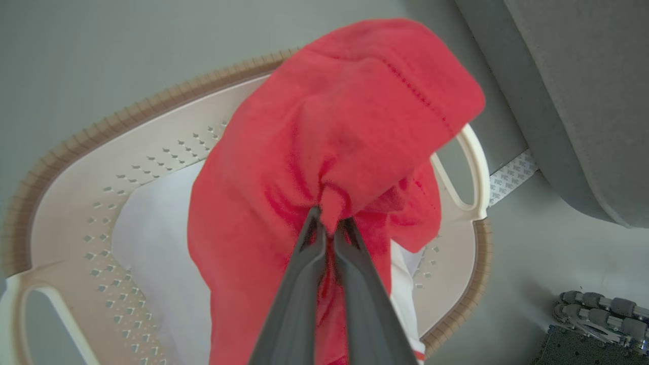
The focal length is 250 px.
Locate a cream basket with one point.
(127, 137)
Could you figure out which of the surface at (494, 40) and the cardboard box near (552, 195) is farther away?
I can't see the cardboard box here.
